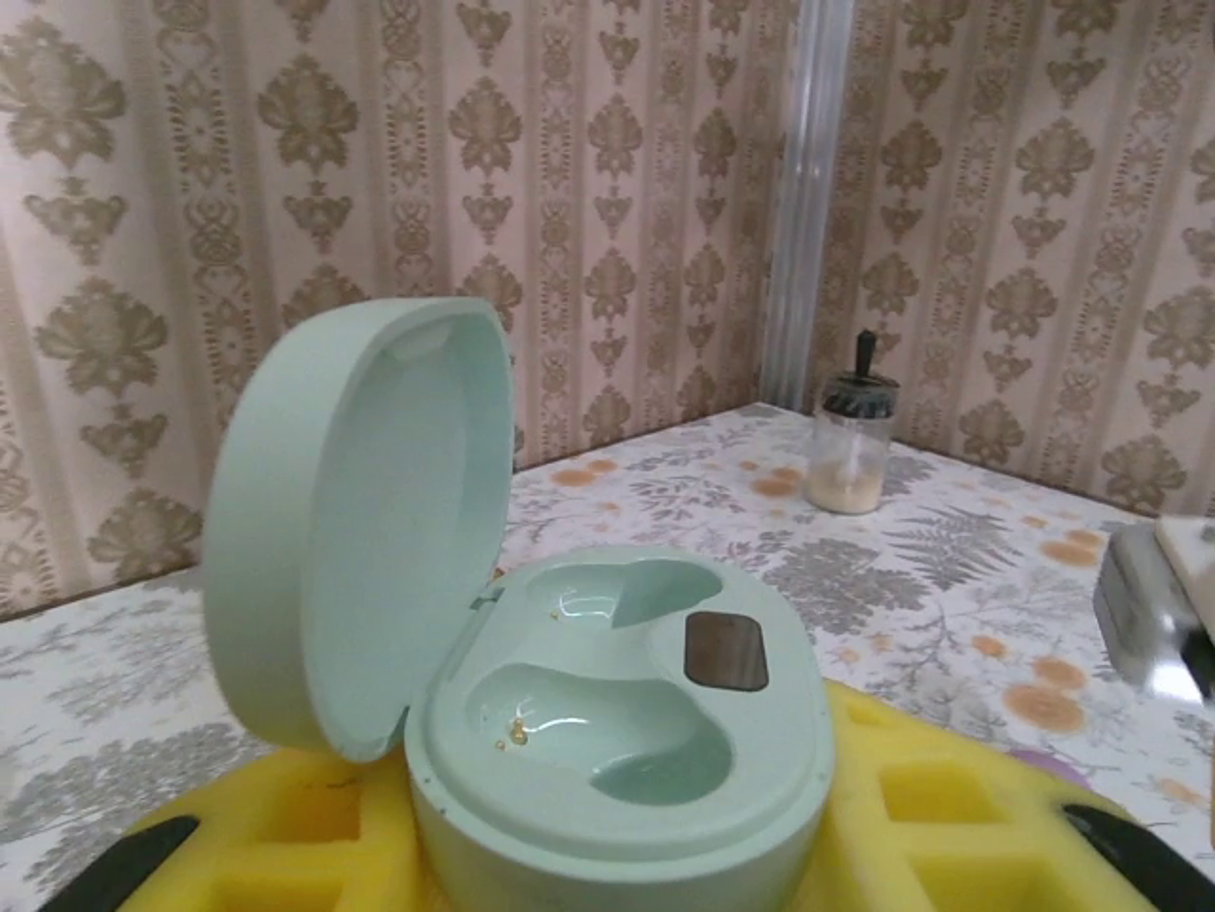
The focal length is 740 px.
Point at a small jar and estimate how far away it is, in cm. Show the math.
Location: (855, 418)
Edge pixels: (815, 416), (891, 429)
Span in the image = sqrt((891 - 815)^2 + (429 - 416)^2) = 77 px
Actual span: about 6.3 cm
Depth = focal length * actual span / span in the image = 740 * 6.3 / 77 = 60.5 cm
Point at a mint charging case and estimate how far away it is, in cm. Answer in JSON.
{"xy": [610, 713], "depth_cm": 7.1}
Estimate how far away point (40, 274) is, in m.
0.420
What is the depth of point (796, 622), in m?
0.085
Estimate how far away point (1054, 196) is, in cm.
69.2
